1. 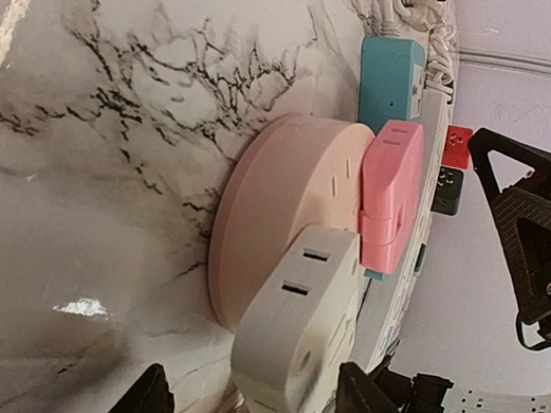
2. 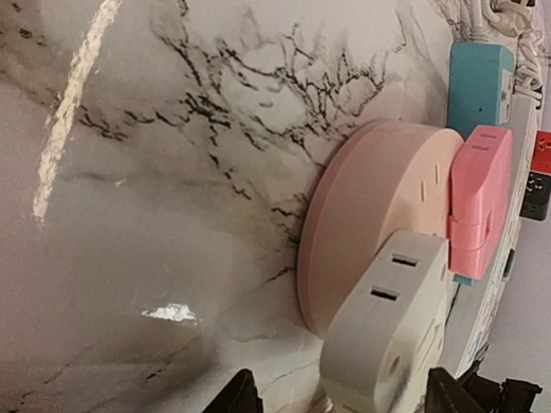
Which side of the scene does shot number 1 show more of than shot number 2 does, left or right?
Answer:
right
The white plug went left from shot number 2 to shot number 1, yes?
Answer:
yes
